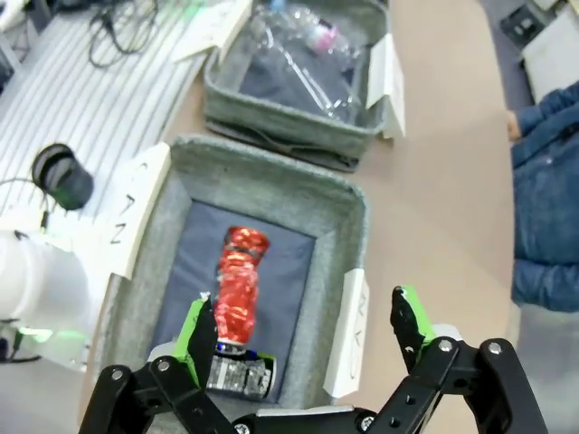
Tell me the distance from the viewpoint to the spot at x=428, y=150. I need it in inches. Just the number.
19
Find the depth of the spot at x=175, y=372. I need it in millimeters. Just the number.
94
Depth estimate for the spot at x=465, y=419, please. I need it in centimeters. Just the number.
34
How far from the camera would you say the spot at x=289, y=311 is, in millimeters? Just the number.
375
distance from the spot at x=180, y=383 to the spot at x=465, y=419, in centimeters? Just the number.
43
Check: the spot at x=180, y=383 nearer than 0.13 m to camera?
Yep
